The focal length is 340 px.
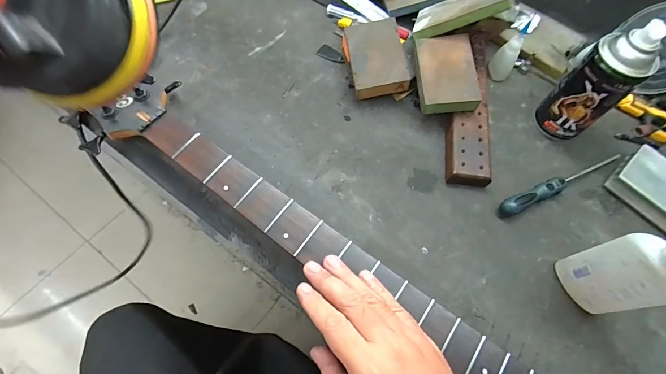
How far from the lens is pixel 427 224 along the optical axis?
16.03 inches

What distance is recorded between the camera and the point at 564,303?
0.38 meters

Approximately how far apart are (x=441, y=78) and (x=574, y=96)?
156 mm

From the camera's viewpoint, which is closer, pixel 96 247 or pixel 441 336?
pixel 441 336

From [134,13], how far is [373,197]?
29.1 cm

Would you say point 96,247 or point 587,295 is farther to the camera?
point 96,247

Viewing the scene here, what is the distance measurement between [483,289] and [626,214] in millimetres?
220

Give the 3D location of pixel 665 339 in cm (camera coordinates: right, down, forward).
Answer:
(35.3, 16.2, 36.6)

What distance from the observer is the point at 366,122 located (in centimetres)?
46.3

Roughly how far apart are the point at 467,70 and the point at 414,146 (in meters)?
0.12

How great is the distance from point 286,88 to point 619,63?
0.39 meters

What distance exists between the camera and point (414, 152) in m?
0.45

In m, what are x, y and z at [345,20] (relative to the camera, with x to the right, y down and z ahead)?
(0.019, -0.257, 0.531)

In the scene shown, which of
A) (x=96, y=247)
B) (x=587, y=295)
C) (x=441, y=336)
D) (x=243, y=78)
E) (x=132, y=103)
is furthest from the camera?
(x=96, y=247)

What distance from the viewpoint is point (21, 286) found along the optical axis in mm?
1056

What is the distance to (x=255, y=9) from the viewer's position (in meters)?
0.54

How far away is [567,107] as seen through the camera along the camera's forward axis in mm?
426

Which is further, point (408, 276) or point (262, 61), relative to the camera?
point (262, 61)

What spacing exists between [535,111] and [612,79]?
4.50 inches

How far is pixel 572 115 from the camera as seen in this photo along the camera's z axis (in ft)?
1.41

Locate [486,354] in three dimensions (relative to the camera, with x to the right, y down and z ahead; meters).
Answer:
(0.142, 0.155, 0.318)

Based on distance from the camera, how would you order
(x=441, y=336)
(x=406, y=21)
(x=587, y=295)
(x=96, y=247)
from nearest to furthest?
1. (x=441, y=336)
2. (x=587, y=295)
3. (x=406, y=21)
4. (x=96, y=247)

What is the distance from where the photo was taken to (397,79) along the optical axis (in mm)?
442
